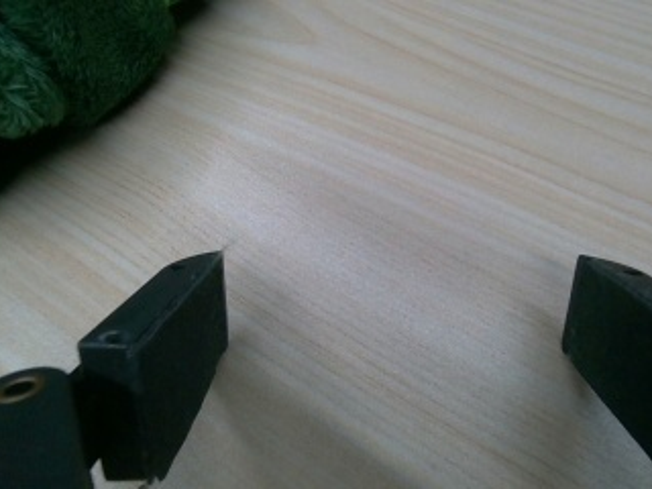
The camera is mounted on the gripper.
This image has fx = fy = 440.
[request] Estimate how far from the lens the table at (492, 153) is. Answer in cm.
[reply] 12.9
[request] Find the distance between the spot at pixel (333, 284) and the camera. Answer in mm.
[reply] 111
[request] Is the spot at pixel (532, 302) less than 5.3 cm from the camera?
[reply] Nope.
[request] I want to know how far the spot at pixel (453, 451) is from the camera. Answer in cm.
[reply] 9.1
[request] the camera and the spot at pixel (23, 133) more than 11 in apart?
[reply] Nope.
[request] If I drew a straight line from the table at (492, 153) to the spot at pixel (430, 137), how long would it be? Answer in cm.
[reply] 1.9
